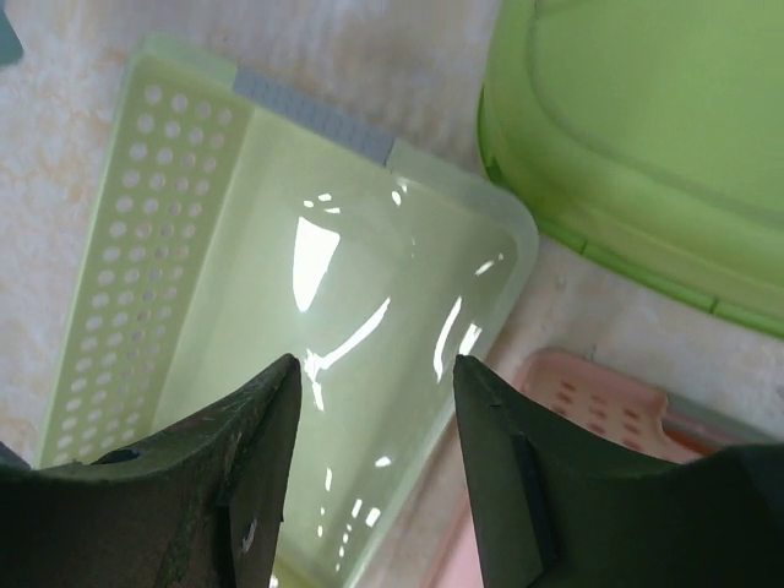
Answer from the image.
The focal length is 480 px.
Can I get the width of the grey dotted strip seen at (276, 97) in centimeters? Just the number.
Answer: 1.1
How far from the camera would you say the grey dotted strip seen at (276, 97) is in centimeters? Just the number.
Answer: 19.1
